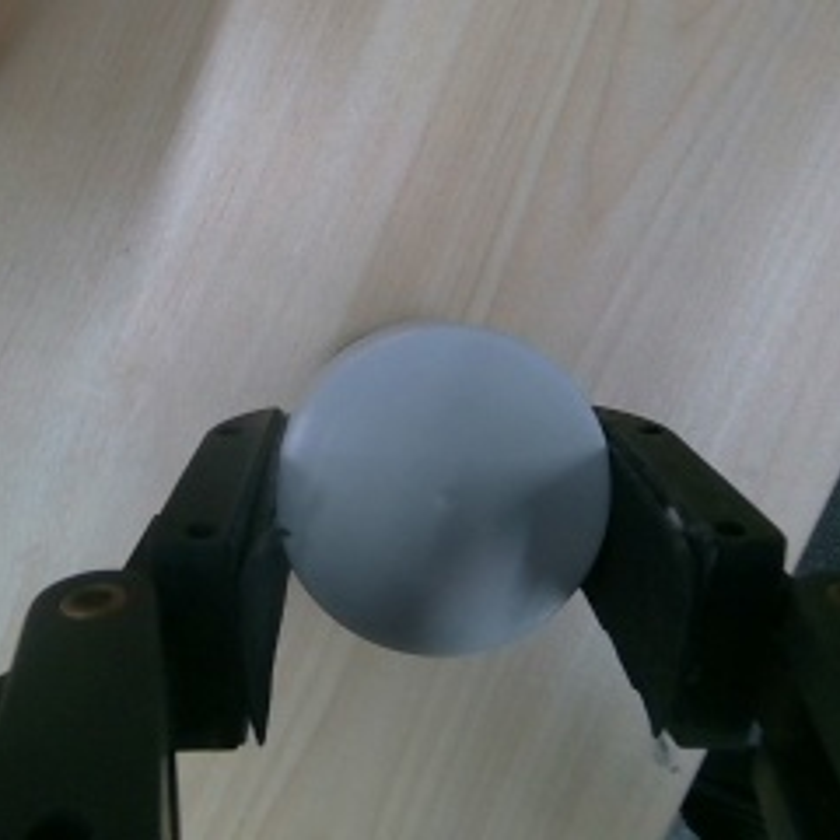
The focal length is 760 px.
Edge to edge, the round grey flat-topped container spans 0.04 metres.
